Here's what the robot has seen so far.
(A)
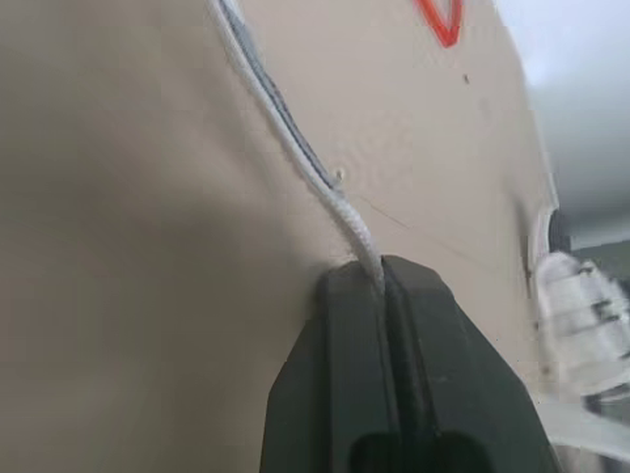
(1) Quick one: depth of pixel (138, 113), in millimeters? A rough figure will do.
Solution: 90 mm
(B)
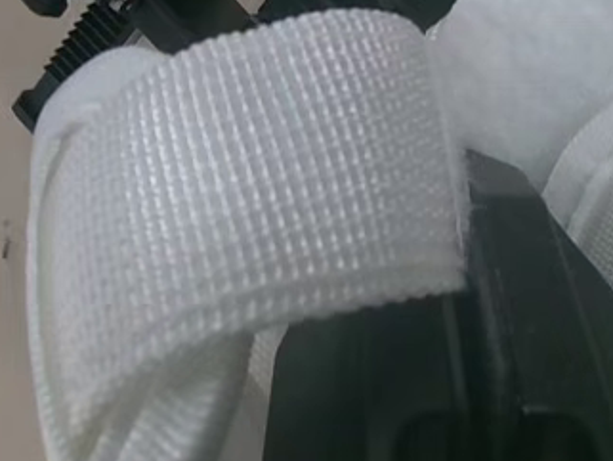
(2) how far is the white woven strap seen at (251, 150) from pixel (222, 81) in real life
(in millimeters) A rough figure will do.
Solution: 7 mm
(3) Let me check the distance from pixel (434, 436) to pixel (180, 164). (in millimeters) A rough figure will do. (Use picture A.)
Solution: 62 mm
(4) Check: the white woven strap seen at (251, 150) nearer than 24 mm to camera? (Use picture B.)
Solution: no
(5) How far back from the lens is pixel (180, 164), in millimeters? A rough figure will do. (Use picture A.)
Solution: 92 mm
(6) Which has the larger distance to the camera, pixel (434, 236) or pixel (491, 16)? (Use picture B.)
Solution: pixel (491, 16)
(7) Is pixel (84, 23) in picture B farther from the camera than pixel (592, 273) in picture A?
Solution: no
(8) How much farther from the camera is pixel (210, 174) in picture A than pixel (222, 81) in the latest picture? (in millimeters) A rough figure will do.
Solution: 35 mm
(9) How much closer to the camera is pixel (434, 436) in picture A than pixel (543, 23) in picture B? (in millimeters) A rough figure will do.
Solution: 39 mm
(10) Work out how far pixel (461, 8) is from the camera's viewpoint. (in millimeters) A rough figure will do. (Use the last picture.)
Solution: 98 mm
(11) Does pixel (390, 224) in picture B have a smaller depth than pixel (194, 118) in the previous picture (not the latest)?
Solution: yes
